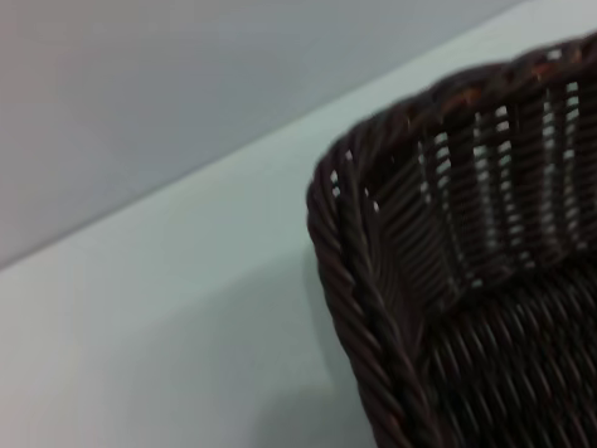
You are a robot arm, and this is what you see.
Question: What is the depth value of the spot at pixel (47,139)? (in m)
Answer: About 0.369 metres

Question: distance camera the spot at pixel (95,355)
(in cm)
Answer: About 39.9 centimetres

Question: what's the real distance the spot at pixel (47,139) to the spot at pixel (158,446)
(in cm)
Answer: About 15.7 centimetres

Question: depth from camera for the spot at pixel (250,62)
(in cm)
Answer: About 39.6 centimetres

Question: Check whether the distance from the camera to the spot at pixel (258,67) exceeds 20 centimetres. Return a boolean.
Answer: True

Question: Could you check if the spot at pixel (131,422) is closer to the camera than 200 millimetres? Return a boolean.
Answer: False

